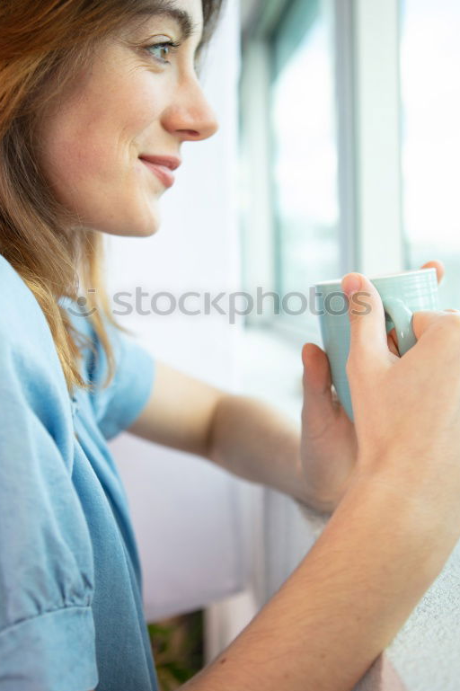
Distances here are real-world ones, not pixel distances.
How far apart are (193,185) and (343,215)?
1.09 ft

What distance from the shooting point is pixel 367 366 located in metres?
0.47

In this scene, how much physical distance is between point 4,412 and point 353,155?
3.22ft

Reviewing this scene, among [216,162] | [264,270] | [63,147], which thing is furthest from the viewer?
[264,270]

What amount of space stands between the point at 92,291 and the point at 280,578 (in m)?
0.56

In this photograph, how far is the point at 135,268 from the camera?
112 centimetres

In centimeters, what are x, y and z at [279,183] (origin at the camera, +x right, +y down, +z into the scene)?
(20, -66, 228)

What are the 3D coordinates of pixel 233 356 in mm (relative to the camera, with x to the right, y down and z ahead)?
(6, 21, 1190)

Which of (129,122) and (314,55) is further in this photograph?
(314,55)

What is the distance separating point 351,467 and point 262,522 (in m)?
0.52

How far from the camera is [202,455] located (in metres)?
0.97

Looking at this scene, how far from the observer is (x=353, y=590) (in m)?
0.41

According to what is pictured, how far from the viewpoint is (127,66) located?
1.96 feet

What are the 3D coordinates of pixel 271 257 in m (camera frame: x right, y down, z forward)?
(0.18, -0.39, 2.51)

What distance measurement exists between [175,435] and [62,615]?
552mm

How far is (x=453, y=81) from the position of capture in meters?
0.95

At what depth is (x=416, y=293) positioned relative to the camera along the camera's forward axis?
504mm

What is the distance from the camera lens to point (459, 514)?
0.43 meters

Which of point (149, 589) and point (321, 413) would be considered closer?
point (321, 413)

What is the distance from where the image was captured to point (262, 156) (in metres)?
2.49

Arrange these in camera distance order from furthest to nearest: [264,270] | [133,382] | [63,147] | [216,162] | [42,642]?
[264,270] → [216,162] → [133,382] → [63,147] → [42,642]

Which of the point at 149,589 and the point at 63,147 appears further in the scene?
the point at 149,589

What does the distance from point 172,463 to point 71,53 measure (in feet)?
2.74
